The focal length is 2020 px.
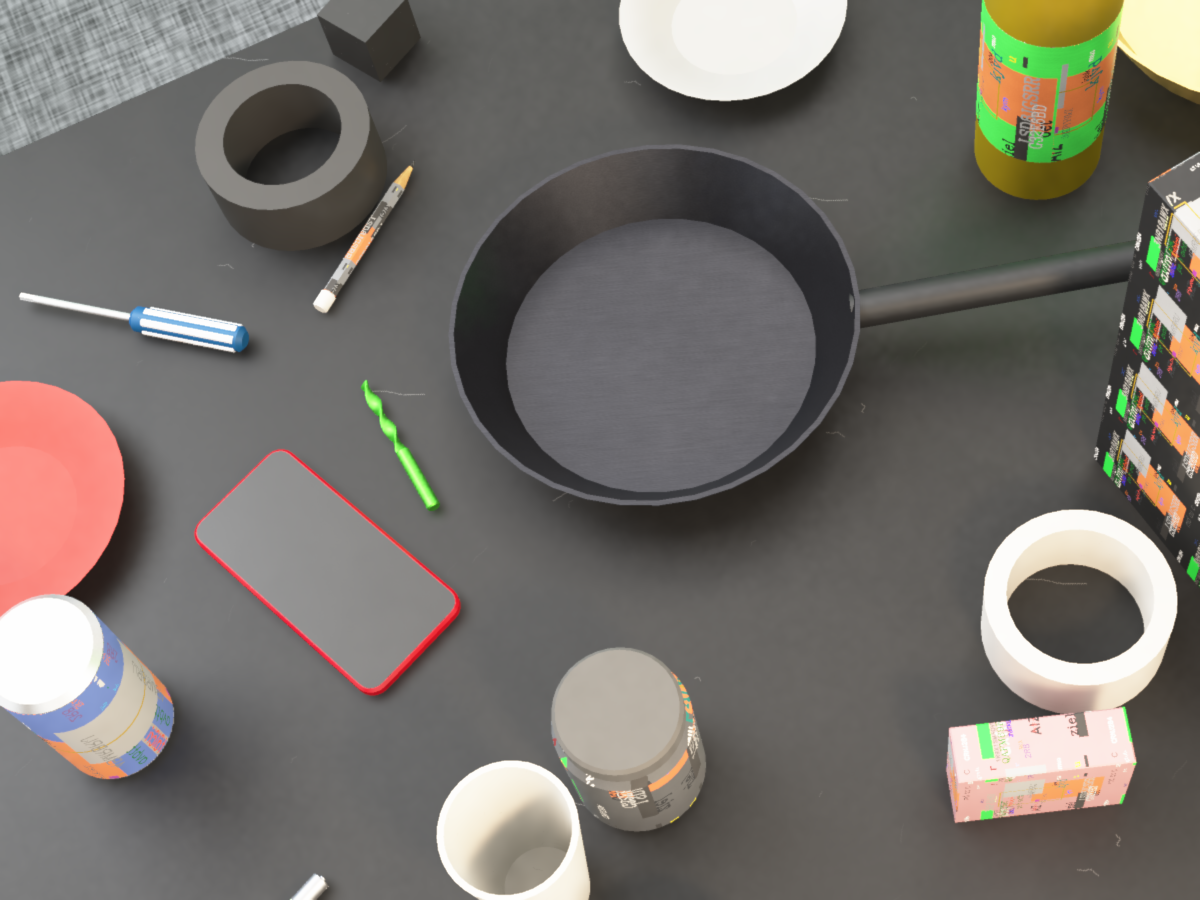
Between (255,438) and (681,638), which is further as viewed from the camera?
(255,438)

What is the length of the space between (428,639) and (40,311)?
35.4 centimetres

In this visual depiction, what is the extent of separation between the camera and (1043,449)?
1.148 m

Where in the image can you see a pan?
(683, 321)

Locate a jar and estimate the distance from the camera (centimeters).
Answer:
(628, 739), 100.0 centimeters

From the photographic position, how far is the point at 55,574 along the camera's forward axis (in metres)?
1.185

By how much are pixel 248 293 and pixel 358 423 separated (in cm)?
12.3

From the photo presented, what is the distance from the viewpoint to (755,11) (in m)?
1.305

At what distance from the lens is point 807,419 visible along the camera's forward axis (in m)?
1.143

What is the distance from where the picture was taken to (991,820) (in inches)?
41.72

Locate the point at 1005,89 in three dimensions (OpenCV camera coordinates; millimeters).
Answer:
(229, -203, 1138)

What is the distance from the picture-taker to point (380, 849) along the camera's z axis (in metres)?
1.097

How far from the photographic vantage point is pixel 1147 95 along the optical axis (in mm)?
1242

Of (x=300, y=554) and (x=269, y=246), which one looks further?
(x=269, y=246)

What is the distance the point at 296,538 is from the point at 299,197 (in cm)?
21.4

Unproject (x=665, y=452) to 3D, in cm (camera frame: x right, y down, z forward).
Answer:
(3.8, 0.1, 117.5)

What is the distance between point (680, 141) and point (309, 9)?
0.999 meters

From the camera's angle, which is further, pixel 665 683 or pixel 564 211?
pixel 564 211

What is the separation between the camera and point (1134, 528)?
3.507ft
